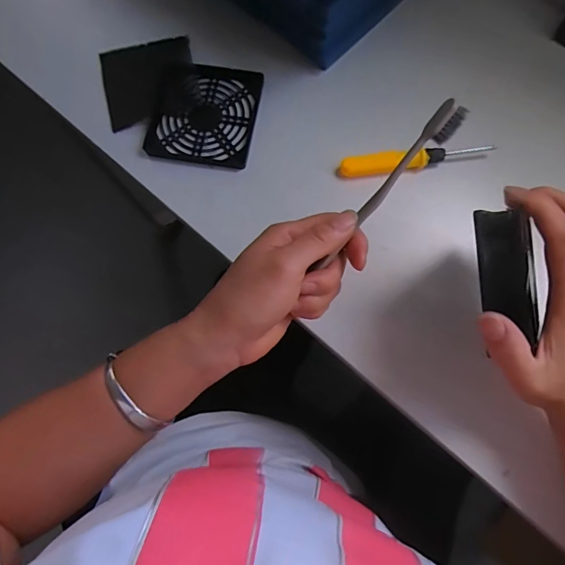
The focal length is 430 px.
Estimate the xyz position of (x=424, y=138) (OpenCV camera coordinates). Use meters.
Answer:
(0.087, -0.088, 0.264)

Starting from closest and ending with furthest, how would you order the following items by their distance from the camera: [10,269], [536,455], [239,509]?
[239,509]
[536,455]
[10,269]

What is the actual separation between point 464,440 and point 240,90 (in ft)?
1.20

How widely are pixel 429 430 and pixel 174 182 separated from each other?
1.014 feet

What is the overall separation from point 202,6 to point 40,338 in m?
1.07

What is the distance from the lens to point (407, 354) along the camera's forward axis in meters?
0.37

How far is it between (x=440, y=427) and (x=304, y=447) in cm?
16.3

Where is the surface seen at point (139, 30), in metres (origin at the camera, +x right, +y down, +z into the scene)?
(-0.165, -0.291, 0.502)

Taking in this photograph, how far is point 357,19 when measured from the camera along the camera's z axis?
0.39 meters

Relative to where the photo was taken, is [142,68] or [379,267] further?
[142,68]

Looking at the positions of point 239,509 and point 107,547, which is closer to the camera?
point 107,547

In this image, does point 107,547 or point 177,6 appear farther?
point 177,6

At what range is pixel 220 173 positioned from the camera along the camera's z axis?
1.319ft

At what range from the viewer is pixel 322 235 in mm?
269

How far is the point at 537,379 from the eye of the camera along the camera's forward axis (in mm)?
254

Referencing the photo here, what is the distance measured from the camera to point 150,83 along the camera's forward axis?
41.2 cm

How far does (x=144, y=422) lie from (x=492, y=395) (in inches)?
10.41

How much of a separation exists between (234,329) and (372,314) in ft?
0.51

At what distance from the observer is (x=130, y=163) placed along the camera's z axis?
1.327 feet

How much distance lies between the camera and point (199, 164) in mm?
406

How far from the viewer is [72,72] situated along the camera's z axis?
46.1 centimetres

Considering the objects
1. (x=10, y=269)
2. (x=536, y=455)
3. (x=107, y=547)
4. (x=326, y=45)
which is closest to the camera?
(x=107, y=547)

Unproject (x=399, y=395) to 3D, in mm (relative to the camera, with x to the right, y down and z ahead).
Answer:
(98, 95, 364)
